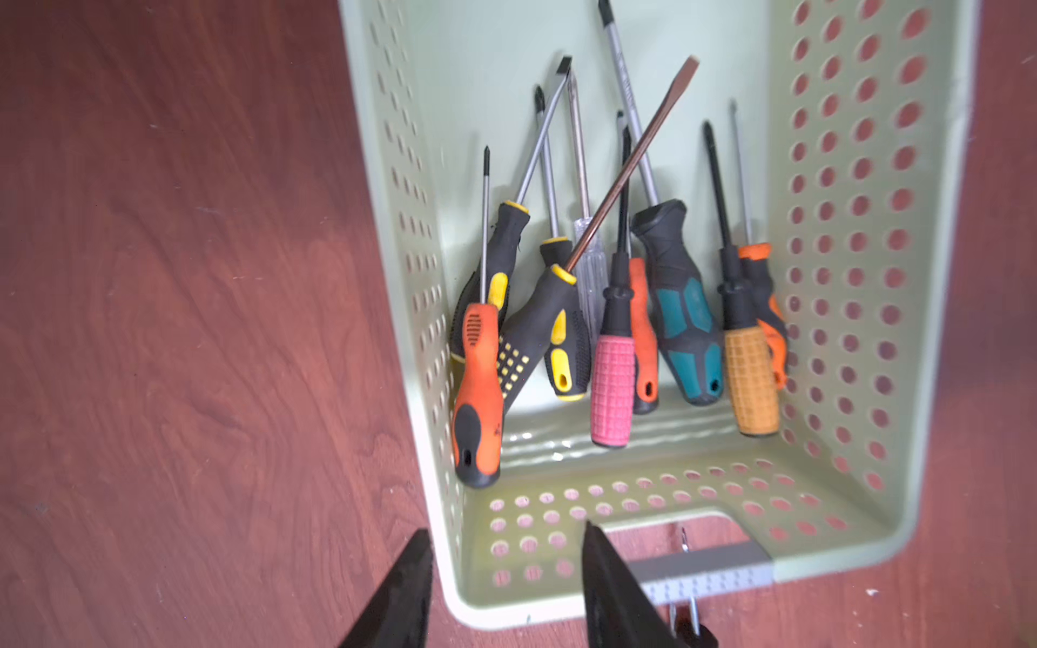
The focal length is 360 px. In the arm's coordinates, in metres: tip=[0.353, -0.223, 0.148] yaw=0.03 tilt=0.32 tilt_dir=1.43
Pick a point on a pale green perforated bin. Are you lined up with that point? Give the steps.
Pale green perforated bin: at (855, 152)
Where the gripper would land: (502, 411)
Error right in the image ≈ 0.159 m
Error up in the image ≈ 0.114 m
Image right, in the arm's axes = (cos(yaw), sin(yaw)) = (cos(0.03), sin(0.03)) = (1.000, 0.030)
Image up, in the arm's axes = (-sin(yaw), cos(yaw)) = (-0.030, 1.000)
Move = error right × image right + error up × image up = 0.159 × (1.000, 0.030) + 0.114 × (-0.030, 1.000) = (0.156, 0.119) m
Target = tip + move = (0.353, -0.223) + (0.156, 0.119) = (0.509, -0.104) m
Length of the move = √(0.156² + 0.119²) = 0.196 m
Lined up (within 0.02 m)? 0.196 ≥ 0.02, so no
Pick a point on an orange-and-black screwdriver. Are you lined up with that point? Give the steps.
Orange-and-black screwdriver: at (754, 255)
Where the gripper would land: (502, 411)
Error right in the image ≈ 0.143 m
Error up in the image ≈ 0.073 m
Image right, in the arm's axes = (cos(yaw), sin(yaw)) = (cos(0.03), sin(0.03)) = (1.000, 0.030)
Image up, in the arm's axes = (-sin(yaw), cos(yaw)) = (-0.030, 1.000)
Move = error right × image right + error up × image up = 0.143 × (1.000, 0.030) + 0.073 × (-0.030, 1.000) = (0.141, 0.077) m
Target = tip + move = (0.353, -0.223) + (0.141, 0.077) = (0.494, -0.146) m
Length of the move = √(0.141² + 0.077²) = 0.161 m
Lined up (within 0.02 m)? 0.161 ≥ 0.02, so no
